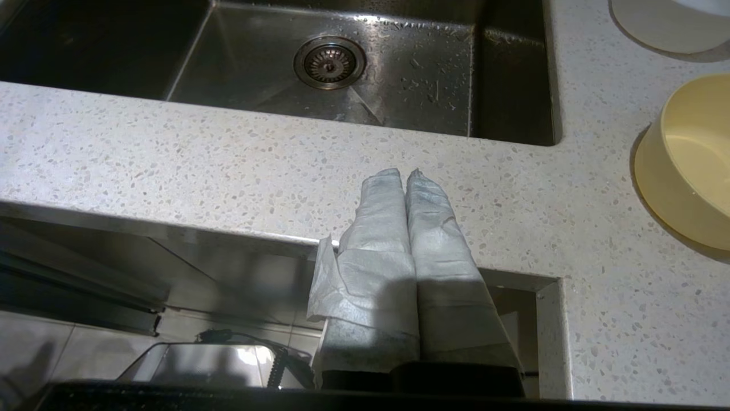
The spot at pixel (177, 45) is at a depth of 23 inches.
